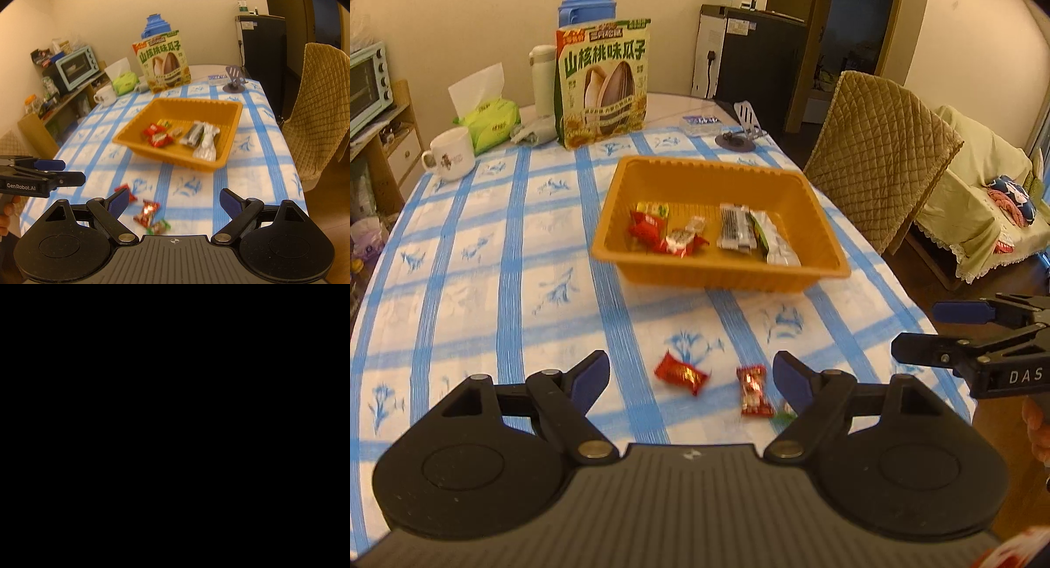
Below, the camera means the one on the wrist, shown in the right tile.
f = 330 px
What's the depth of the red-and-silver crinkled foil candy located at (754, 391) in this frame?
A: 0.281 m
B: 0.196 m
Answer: A
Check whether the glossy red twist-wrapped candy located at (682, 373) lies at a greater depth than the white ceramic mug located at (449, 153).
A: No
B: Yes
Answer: A
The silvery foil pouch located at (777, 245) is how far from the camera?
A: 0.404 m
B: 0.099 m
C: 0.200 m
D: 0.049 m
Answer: A
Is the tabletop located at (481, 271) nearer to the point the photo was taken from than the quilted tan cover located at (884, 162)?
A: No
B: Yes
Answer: B
